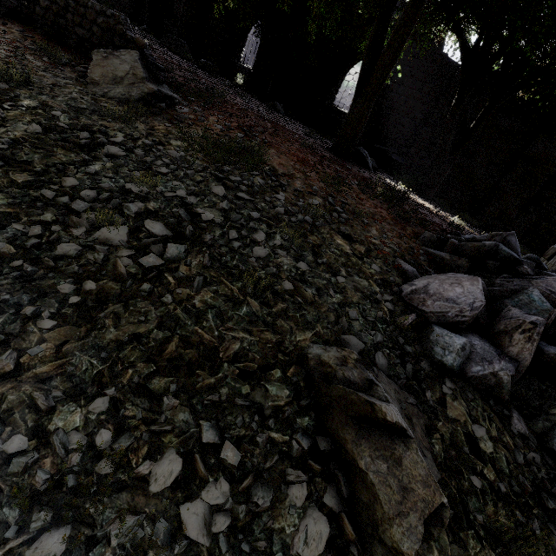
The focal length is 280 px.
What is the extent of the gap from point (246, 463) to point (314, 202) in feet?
12.0

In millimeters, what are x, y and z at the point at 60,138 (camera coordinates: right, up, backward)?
(-2662, 1706, -3400)

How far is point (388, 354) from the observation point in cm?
278

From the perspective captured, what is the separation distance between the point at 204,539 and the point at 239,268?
2036 millimetres

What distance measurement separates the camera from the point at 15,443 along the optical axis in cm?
141

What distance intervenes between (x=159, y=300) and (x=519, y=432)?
357 cm

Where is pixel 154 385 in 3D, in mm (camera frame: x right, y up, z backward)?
(-820, -711, -1842)

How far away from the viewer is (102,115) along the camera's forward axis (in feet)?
13.6

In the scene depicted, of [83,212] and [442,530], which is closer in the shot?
[442,530]

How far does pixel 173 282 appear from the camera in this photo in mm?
2473

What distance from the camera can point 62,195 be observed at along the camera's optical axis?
2.74m

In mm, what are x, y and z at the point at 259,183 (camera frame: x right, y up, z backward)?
(-288, 1452, -4281)

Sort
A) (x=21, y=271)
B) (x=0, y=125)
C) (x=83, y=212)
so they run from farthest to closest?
(x=0, y=125) > (x=83, y=212) > (x=21, y=271)

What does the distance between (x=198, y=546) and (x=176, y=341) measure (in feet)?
3.86

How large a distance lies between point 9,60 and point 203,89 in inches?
135

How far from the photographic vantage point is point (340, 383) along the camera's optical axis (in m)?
2.09

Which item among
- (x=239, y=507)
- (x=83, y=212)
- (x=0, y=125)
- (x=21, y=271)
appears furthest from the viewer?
(x=0, y=125)

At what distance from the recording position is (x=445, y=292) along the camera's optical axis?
3.29 m

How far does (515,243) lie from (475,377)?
333 centimetres

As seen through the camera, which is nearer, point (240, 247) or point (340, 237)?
point (240, 247)

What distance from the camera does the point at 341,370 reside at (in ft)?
7.04

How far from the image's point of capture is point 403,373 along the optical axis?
2670 millimetres

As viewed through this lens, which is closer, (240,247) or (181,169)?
(240,247)
